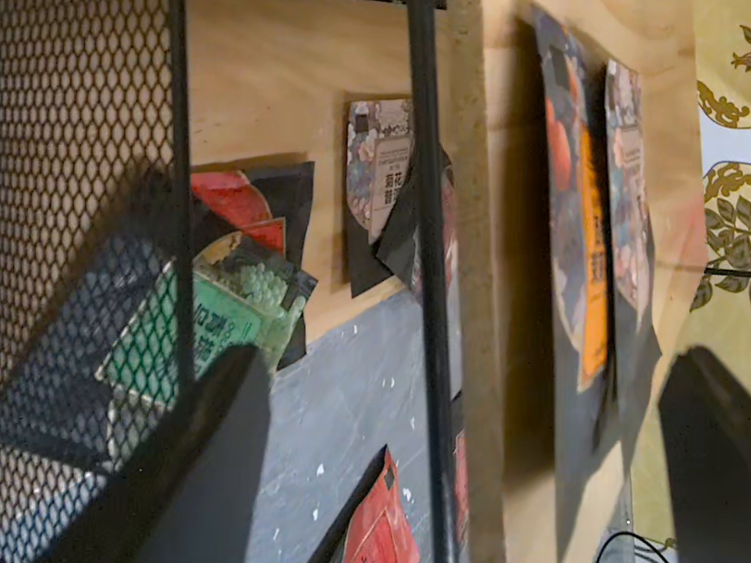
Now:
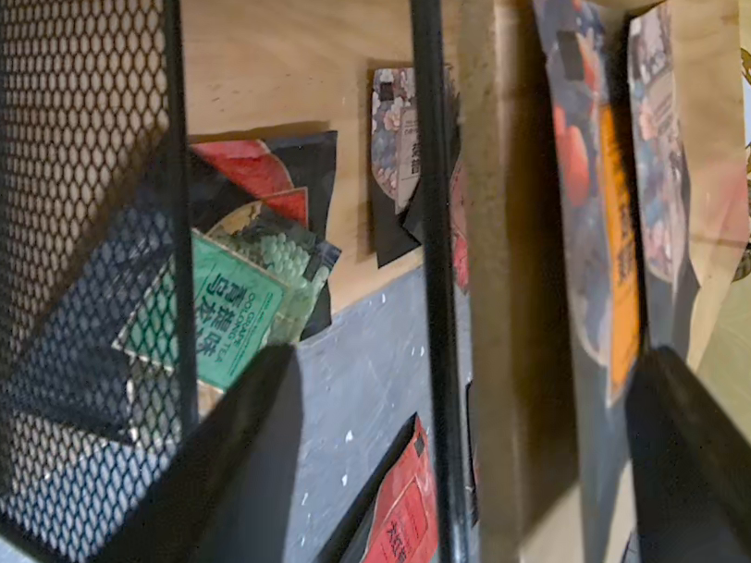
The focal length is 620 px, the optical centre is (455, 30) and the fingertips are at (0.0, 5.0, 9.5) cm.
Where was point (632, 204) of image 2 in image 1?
[604, 221]
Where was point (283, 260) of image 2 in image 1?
[262, 289]
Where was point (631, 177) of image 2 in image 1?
[604, 197]
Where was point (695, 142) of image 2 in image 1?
[656, 172]
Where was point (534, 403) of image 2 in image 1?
[514, 396]
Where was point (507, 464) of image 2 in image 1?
[493, 458]
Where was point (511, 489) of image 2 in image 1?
[496, 479]
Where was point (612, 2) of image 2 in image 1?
[587, 41]
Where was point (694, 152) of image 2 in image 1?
[655, 182]
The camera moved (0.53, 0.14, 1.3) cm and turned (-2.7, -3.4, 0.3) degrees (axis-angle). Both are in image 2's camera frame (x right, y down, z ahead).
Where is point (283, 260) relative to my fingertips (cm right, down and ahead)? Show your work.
In image 1: (262, 289)
Lens distortion: small
Corrected for the turn = (262, 289) rotated by (2.7, 3.4, -0.3) degrees = (306, 252)
Disparity in x = 306 - 283 = 23 px
Pixels from centre = 306 - 455 = -149 px
Depth = (focal length * move right - pixels from centre * move ahead) / disparity = (620 * 0.53 - (-149) * 1.3) / 23 = (328.6 - (-193.7)) / 23 = 522.3 / 23 = 22.7 cm
Right of the camera: about -6.3 cm
Down from the camera: about 7.9 cm
From the fingertips = (right, down, depth) - fingertips = (-6.3, 7.9, 22.7) - (0.0, 5.0, 9.5) = (-6.3, 2.9, 13.2) cm
Between the fingers? no
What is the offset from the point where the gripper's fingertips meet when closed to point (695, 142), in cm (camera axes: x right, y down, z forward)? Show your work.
In image 1: (656, 172)
Lens distortion: small
Corrected for the turn = (656, 172) rotated by (2.7, 3.4, -0.3) degrees = (696, 143)
Disparity in x = 696 - 695 = 1 px, too small to triangulate
Estimated depth: about 21.5 cm
Right of the camera: about 8.3 cm
Down from the camera: about 3.6 cm
From the fingertips = (right, down, depth) - fingertips = (8.3, 3.6, 21.5) - (0.0, 5.0, 9.5) = (8.3, -1.4, 12.0) cm
Between the fingers? no
